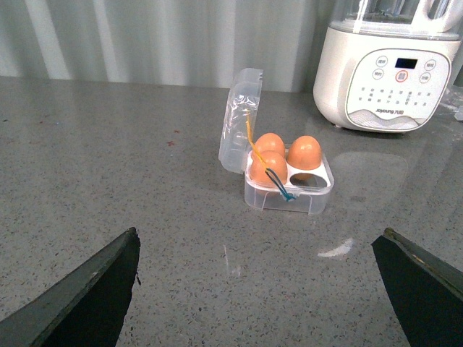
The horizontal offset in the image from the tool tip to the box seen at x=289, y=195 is 5.4 cm to the right.
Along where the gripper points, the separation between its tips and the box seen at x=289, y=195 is 18.0 cm.
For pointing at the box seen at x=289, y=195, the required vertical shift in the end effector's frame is down.
